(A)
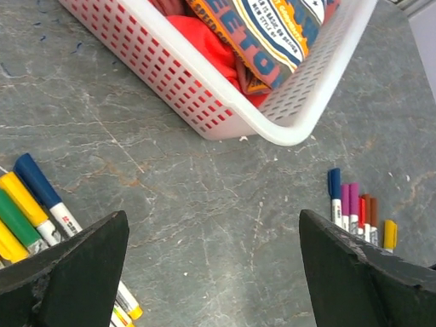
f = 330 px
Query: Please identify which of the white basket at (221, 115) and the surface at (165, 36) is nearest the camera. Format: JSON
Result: {"answer": "surface at (165, 36)"}
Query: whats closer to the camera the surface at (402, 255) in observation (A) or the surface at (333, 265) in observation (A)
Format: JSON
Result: {"answer": "surface at (333, 265) in observation (A)"}
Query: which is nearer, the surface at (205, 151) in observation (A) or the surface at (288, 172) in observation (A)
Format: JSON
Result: {"answer": "surface at (205, 151) in observation (A)"}
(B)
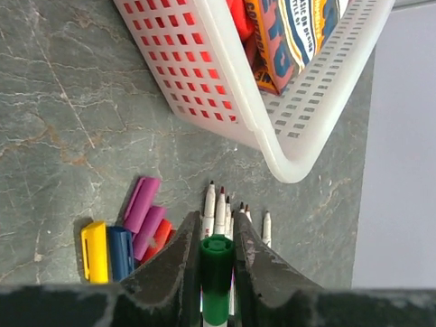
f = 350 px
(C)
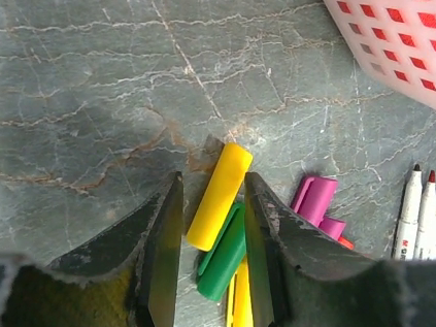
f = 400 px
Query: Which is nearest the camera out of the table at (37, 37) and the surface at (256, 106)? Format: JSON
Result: {"answer": "table at (37, 37)"}
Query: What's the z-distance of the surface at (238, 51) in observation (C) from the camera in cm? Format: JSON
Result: {"answer_cm": 15}
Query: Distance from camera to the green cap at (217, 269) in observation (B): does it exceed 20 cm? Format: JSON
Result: {"answer": false}
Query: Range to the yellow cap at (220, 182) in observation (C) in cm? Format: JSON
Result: {"answer_cm": 15}
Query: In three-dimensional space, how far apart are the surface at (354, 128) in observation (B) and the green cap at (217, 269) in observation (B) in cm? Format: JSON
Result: {"answer_cm": 59}
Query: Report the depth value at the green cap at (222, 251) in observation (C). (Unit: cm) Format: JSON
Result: {"answer_cm": 16}
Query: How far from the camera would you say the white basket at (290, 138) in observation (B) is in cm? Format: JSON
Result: {"answer_cm": 24}
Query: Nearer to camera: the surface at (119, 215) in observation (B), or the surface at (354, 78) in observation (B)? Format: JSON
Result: {"answer": "surface at (119, 215) in observation (B)"}
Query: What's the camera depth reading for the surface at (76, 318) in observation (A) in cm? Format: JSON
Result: {"answer_cm": 9}
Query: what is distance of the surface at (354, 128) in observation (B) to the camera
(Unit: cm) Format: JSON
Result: {"answer_cm": 64}
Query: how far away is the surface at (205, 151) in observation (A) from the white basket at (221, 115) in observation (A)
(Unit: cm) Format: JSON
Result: {"answer_cm": 7}
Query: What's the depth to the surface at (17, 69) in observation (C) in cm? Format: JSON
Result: {"answer_cm": 12}
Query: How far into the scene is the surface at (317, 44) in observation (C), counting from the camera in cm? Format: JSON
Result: {"answer_cm": 17}
